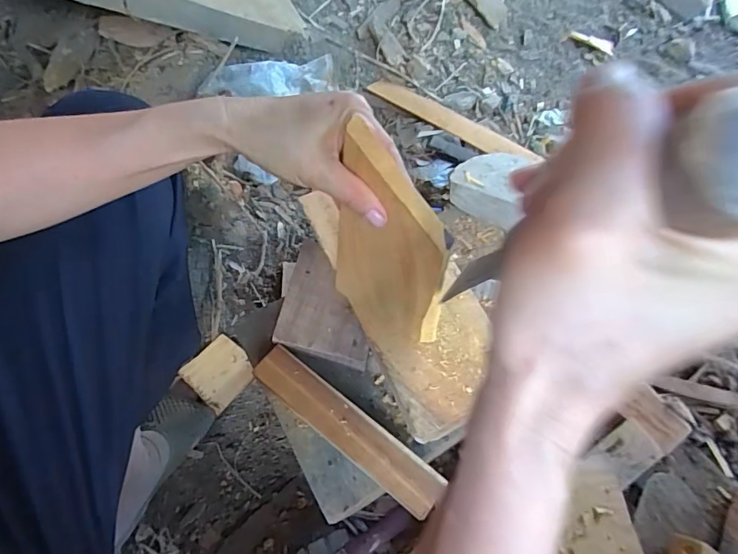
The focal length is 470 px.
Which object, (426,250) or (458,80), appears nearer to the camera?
(426,250)

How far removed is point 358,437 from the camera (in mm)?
456

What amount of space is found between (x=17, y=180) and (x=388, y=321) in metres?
0.304

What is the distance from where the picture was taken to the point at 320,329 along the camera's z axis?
1.647ft

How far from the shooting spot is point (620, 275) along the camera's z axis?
0.400 feet

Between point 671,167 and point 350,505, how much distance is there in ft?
1.428

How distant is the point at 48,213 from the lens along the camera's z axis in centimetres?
29.2

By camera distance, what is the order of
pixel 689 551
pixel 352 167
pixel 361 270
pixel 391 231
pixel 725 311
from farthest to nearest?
pixel 689 551 > pixel 361 270 > pixel 391 231 > pixel 352 167 > pixel 725 311

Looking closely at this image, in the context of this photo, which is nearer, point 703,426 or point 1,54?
point 703,426

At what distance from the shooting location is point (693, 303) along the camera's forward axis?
12.4 cm

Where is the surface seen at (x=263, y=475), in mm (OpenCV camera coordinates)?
(-132, 246, 573)

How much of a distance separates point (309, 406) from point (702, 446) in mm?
479

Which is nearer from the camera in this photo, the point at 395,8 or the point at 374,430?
the point at 374,430

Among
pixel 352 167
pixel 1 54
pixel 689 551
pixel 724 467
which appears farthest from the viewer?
pixel 1 54

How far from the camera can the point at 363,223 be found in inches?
15.05

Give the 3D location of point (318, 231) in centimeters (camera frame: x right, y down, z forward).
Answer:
(-5.4, -4.8, 48.6)

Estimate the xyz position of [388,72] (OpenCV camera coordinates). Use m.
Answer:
(0.033, -0.364, 0.839)

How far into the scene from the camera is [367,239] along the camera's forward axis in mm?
392

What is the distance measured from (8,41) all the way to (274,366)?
2.736 feet

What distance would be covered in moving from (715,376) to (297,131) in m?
0.631

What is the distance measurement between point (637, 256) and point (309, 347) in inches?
15.79

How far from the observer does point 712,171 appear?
0.106m

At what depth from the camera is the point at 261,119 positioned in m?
0.296
